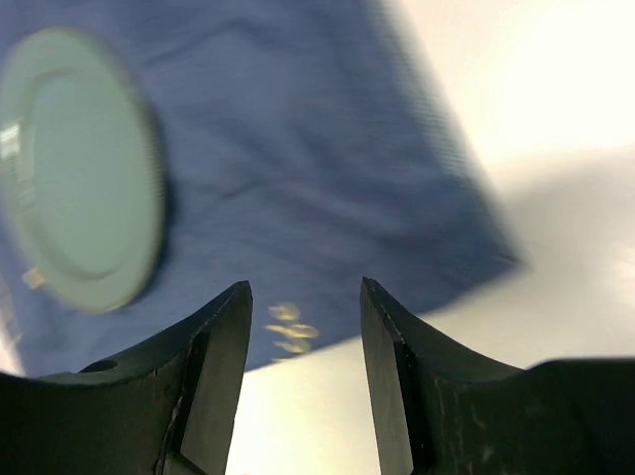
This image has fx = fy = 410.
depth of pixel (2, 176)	36.3 centimetres
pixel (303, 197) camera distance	22.8 centimetres
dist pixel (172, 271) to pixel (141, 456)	24.6 centimetres
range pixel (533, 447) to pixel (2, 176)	45.2 centimetres
